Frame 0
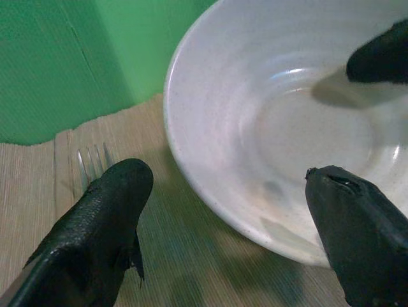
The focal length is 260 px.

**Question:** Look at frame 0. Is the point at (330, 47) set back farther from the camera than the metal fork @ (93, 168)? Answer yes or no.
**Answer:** no

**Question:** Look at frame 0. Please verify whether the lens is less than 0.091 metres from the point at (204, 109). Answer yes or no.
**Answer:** no

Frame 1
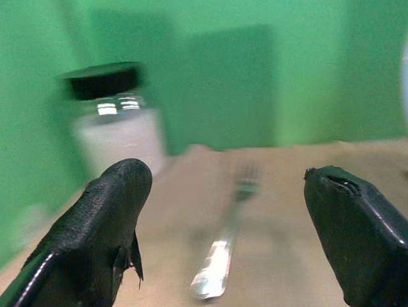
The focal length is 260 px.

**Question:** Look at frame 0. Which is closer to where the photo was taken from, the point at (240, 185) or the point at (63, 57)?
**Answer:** the point at (240, 185)

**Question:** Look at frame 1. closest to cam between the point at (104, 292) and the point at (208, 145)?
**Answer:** the point at (104, 292)

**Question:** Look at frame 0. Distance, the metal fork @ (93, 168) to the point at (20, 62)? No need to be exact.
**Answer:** approximately 0.10 metres

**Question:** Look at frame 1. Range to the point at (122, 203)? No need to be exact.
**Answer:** approximately 0.08 metres

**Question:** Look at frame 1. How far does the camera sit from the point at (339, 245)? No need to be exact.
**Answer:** approximately 0.08 metres

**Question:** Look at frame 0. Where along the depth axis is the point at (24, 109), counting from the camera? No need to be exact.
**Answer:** approximately 0.21 metres

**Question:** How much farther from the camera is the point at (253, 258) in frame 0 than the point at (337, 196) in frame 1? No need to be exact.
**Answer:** 0.06 metres

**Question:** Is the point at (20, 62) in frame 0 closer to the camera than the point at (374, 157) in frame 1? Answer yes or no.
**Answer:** yes

